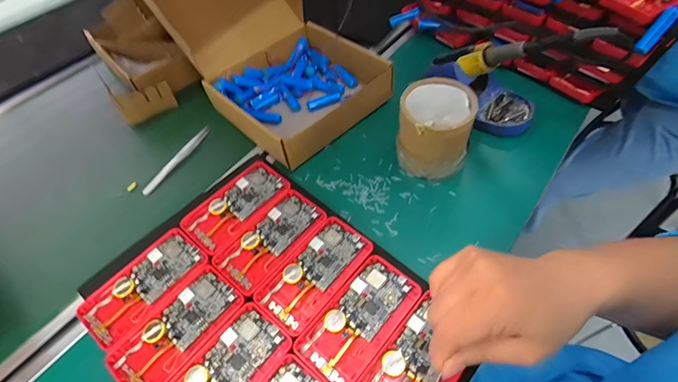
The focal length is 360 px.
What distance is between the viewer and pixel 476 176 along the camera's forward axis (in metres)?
0.48

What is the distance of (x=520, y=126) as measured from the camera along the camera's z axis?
0.48m

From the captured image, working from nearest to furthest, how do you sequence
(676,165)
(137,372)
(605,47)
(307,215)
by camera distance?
(137,372) → (307,215) → (605,47) → (676,165)

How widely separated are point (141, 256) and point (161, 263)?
0.03 metres

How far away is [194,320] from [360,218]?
0.672ft

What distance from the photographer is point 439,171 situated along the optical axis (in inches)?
17.28

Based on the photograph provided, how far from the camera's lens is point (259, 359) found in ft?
1.07

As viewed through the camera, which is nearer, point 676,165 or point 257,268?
point 257,268

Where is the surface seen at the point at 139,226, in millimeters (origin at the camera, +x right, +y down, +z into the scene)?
(-303, 54, 550)

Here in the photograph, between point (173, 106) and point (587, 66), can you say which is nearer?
point (587, 66)

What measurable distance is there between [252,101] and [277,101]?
3.8cm

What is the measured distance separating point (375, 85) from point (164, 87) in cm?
31.5

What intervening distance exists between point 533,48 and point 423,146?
0.582 feet

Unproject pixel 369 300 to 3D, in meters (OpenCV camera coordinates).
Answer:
(0.030, 0.106, 0.351)

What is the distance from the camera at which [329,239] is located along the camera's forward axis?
39.1cm

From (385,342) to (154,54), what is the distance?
561mm

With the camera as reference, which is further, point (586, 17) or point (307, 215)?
point (586, 17)

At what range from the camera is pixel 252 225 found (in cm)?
40.7

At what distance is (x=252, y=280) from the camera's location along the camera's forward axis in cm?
37.0

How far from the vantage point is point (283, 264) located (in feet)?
1.24

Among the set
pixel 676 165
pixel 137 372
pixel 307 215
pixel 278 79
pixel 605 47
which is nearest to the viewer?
pixel 137 372

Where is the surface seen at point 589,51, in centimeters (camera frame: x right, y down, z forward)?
(32.4, -18.1, 47.1)

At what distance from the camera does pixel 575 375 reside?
368 mm
